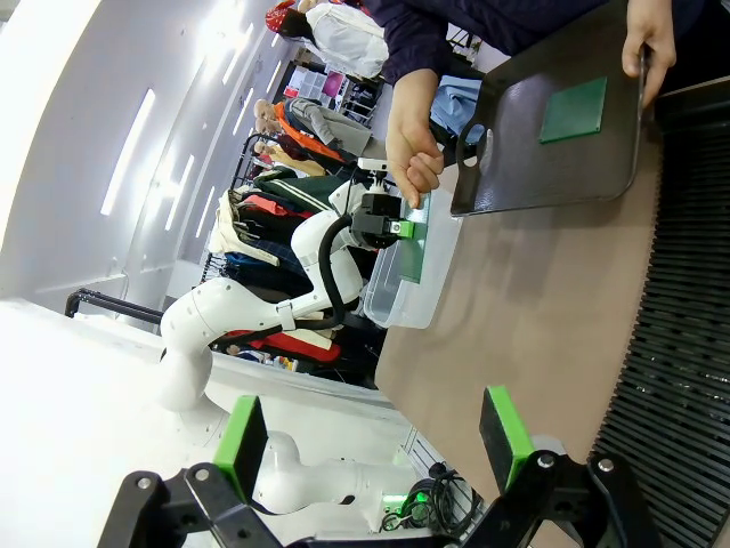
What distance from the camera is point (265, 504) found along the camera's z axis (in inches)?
31.91

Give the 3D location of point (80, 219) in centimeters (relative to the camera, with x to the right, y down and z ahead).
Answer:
(-204.9, -45.6, 243.5)

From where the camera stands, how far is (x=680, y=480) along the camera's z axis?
25.2 cm

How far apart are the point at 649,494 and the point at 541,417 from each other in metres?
0.211

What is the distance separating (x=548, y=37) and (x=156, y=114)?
3.783 metres

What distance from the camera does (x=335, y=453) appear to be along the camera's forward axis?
196.6 centimetres

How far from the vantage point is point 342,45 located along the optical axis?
7.002 feet

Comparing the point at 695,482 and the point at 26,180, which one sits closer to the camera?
the point at 695,482

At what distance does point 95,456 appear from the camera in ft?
5.416

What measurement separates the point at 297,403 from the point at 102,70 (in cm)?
232.7

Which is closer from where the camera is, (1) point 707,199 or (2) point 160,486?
(2) point 160,486

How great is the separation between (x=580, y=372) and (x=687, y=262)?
0.621ft

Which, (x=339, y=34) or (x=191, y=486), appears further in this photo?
(x=339, y=34)

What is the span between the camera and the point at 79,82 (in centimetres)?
175.5

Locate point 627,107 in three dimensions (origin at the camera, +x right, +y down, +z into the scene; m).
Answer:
(0.294, -0.197, 0.367)

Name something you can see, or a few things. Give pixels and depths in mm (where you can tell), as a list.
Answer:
- box (410, 287)
- rack (686, 343): 296 mm

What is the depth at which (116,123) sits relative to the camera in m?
2.499

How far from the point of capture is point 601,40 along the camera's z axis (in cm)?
41.3
